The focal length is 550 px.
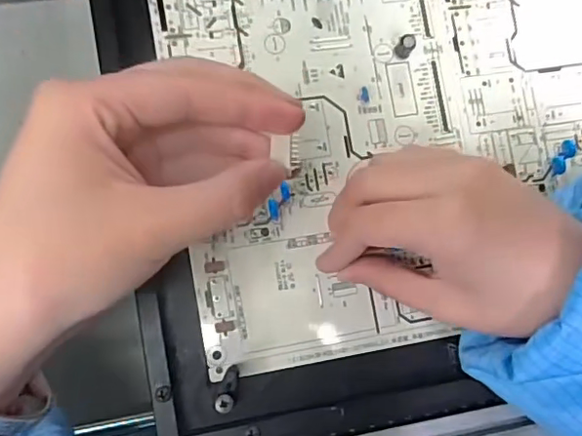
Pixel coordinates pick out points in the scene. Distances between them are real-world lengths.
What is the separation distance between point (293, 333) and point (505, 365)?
3.79 inches

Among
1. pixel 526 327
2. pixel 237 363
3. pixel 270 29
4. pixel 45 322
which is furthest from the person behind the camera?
pixel 270 29

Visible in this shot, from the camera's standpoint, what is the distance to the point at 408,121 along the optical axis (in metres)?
0.276

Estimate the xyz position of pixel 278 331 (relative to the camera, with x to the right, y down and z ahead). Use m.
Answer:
(-0.005, 0.054, 0.256)

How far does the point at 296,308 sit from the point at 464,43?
0.161m

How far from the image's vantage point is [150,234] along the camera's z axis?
0.563ft

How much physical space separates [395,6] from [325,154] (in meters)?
0.086

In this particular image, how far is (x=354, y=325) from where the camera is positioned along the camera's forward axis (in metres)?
0.259

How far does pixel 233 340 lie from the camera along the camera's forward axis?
0.253 meters

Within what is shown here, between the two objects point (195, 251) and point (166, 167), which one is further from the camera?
point (195, 251)

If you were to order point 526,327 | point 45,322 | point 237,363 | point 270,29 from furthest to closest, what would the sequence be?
1. point 270,29
2. point 237,363
3. point 526,327
4. point 45,322

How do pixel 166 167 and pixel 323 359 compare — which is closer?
pixel 166 167

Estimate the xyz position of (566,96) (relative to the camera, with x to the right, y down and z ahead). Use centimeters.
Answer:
(14.5, -6.3, 28.4)

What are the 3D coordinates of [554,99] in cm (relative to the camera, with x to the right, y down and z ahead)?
(13.7, -6.2, 28.3)

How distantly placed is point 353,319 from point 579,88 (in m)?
0.170

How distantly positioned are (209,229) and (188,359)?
0.098 meters

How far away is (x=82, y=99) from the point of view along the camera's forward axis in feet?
0.554

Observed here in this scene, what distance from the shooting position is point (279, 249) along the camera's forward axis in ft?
0.858

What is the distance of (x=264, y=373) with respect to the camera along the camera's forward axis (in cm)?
25.2

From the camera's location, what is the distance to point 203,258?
0.257 m

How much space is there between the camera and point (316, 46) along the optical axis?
0.278 m

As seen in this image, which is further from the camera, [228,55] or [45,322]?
[228,55]

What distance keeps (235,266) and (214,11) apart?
0.410 feet
